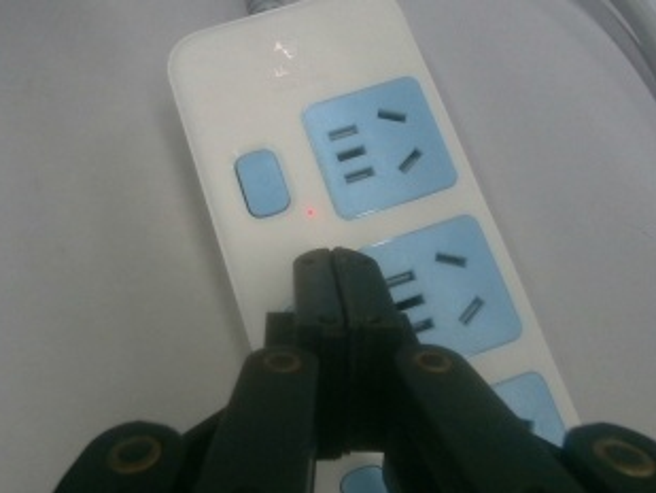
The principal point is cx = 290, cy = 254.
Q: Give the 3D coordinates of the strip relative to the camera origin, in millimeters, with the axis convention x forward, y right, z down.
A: 125, -6, -34
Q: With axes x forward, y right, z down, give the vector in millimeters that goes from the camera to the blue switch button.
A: 122, -7, -18
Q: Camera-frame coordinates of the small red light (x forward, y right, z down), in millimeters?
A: 120, 5, -11
